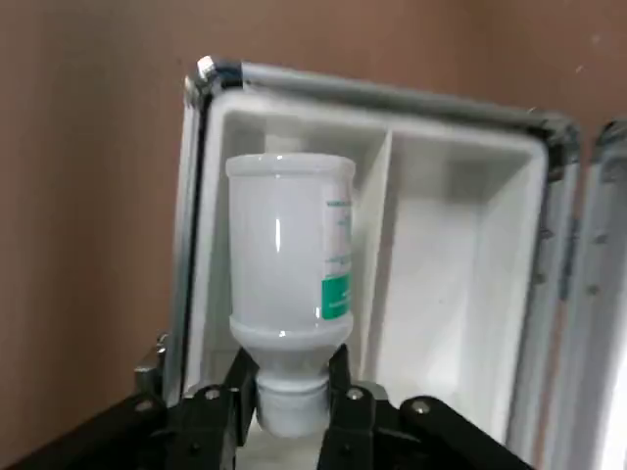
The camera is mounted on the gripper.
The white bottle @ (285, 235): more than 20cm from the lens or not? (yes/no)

no

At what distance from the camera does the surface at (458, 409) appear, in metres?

Its depth is about 0.195m.

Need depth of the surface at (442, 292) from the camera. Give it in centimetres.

It's 19.5cm away.

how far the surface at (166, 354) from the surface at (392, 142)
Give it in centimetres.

Roughly 12.4cm.

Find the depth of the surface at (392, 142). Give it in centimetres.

The surface at (392, 142) sits about 15.8cm away.

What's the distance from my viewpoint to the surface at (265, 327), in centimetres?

The depth is 12.7cm.

